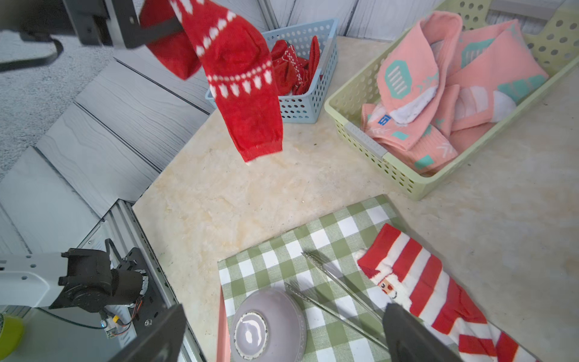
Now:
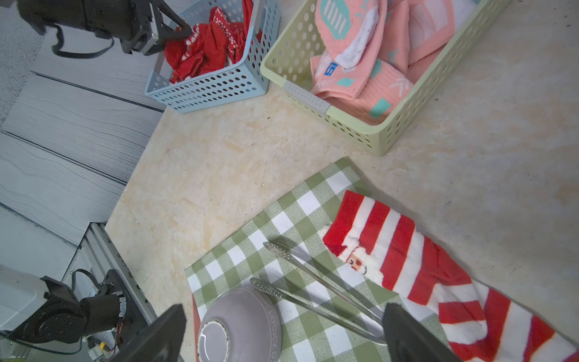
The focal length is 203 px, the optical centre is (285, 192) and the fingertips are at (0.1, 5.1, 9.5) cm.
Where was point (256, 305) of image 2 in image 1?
[288, 307]
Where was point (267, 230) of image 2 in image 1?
[304, 243]
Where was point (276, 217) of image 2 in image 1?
[315, 233]
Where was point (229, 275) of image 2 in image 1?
[259, 276]
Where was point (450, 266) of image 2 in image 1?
[470, 305]
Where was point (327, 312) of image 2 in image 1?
[354, 326]
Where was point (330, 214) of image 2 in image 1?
[366, 240]
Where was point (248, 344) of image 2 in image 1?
[280, 340]
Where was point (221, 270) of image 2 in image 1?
[252, 269]
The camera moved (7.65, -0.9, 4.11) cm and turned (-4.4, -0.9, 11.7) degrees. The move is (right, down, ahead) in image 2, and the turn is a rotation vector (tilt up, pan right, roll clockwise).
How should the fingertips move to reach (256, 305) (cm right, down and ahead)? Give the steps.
Match in image 1: (288, 307)
Lens distortion: small
With the camera's turn undone = (288, 307) rotated by (4.4, 0.9, -11.7) degrees = (312, 284)
Shift in x = 312 - 256 = 56 px
Pixels from centre = 312 - 285 = 27 px
Depth = (focal length * move right - pixels from centre * move ahead) / shift = (203 * 7.65 - 27 * 4.11) / 56 = (1552.95 - 110.97) / 56 = 1441.98 / 56 = 25.7 cm
Right of the camera: about -3.7 cm
Down from the camera: about 13.3 cm
Offset = (right, down, depth) - fingertips = (-3.7, 13.3, 25.7) - (0.1, 5.1, 9.5) = (-3.8, 8.2, 16.2) cm
Would the fingertips close on that exact spot? no
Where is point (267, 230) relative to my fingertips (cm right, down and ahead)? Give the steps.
Match in image 1: (304, 243)
Lens distortion: small
With the camera's turn undone = (304, 243) rotated by (4.4, 0.9, -11.7) degrees = (315, 222)
Shift in x = 315 - 267 = 48 px
Pixels from centre = 315 - 285 = 30 px
Depth = (focal length * move right - pixels from centre * move ahead) / shift = (203 * 7.65 - 30 * 4.11) / 48 = (1552.95 - 123.3) / 48 = 1429.65 / 48 = 29.8 cm
Right of the camera: about -2.7 cm
Down from the camera: about 5.3 cm
Offset = (right, down, depth) - fingertips = (-2.7, 5.3, 29.8) - (0.1, 5.1, 9.5) = (-2.8, 0.2, 20.3) cm
Would the fingertips close on that exact spot? no
